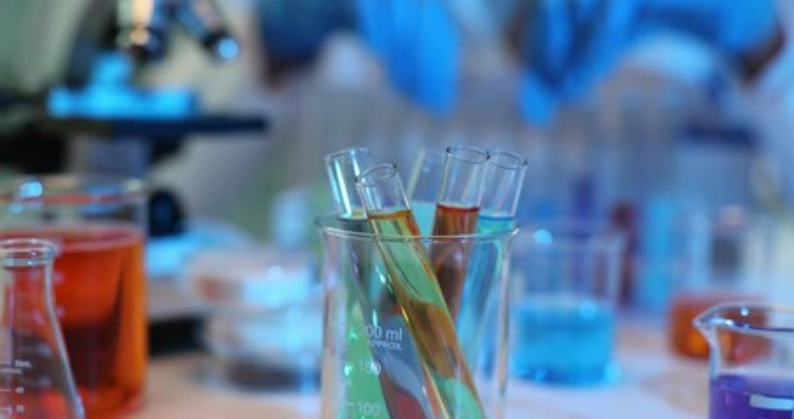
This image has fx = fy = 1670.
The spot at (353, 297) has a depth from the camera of 65 cm.
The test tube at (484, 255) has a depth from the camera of 65 cm.
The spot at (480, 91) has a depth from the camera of 115 cm.
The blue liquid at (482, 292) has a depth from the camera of 66 cm.
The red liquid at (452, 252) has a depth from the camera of 64 cm.
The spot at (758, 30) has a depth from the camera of 98 cm.
